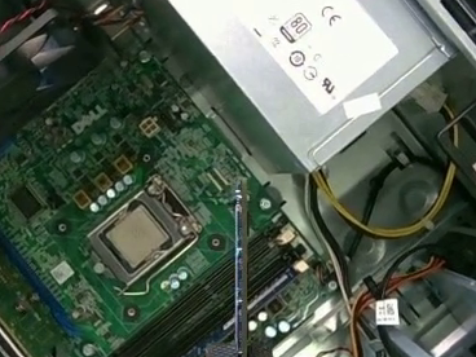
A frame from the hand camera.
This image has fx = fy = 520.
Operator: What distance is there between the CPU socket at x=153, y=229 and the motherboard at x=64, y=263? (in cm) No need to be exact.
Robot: 7cm
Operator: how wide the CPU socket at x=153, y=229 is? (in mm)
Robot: 65mm
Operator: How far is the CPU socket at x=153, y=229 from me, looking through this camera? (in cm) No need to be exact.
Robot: 35cm
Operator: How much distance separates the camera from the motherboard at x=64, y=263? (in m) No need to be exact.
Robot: 0.35m
